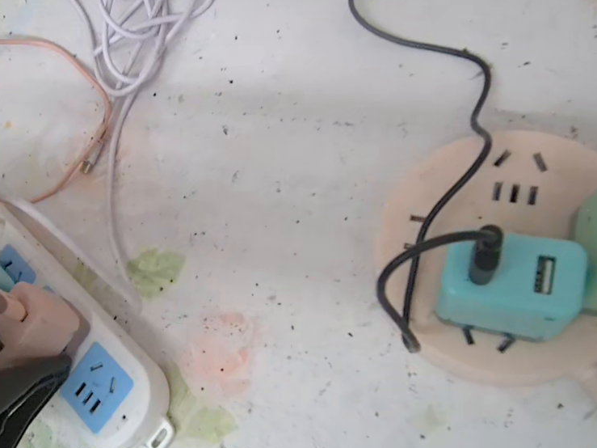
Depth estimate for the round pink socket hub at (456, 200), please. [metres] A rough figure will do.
Maybe 0.27 m.
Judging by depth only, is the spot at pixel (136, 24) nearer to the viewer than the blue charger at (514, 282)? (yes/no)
No
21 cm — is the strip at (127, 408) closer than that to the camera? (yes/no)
No
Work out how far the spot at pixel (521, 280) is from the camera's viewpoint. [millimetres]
The depth is 212 mm.
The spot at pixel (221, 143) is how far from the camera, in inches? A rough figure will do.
I'd say 13 in.
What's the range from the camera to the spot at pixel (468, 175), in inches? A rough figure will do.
Maybe 11 in.
